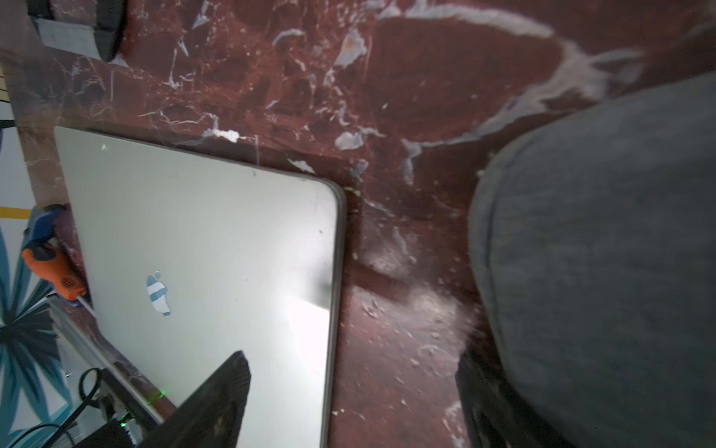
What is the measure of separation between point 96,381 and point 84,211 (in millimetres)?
247

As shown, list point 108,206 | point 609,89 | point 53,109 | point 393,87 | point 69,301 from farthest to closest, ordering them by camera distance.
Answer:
1. point 69,301
2. point 53,109
3. point 108,206
4. point 393,87
5. point 609,89

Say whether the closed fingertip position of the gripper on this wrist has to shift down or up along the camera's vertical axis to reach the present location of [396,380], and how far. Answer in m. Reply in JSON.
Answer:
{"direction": "down", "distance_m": 0.021}

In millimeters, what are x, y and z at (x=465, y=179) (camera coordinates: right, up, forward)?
(40, 14, 88)

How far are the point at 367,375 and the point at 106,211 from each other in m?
0.245

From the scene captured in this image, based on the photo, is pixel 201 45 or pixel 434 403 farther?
pixel 201 45

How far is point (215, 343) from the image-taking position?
17.0 centimetres

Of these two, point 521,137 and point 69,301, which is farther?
point 69,301

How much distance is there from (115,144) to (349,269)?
0.196 meters

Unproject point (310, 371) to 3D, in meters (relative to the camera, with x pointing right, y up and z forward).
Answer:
(-0.021, -0.073, 0.130)

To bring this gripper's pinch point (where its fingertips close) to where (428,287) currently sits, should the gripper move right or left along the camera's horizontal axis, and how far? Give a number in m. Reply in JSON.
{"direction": "right", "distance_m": 0.031}

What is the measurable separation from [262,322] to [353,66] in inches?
5.05

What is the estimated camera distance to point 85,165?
21.6 cm

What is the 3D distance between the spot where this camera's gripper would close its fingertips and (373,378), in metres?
0.040

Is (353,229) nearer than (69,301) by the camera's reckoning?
Yes

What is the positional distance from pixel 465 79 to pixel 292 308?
0.117 metres

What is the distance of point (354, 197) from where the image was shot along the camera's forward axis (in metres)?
0.111

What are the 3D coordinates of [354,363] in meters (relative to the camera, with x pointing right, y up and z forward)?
(0.001, -0.069, 0.130)

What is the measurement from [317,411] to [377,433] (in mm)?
34

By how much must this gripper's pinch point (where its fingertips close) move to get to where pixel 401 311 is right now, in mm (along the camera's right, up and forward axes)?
(21, 14, 16)

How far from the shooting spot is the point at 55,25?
20.0 cm

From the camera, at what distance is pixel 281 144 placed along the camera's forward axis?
0.124 meters

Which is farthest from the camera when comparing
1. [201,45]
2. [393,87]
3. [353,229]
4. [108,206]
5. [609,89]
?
[108,206]

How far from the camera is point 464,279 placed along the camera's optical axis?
0.312 ft

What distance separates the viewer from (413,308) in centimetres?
10.8

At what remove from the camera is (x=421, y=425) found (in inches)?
4.67

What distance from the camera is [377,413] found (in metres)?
0.130
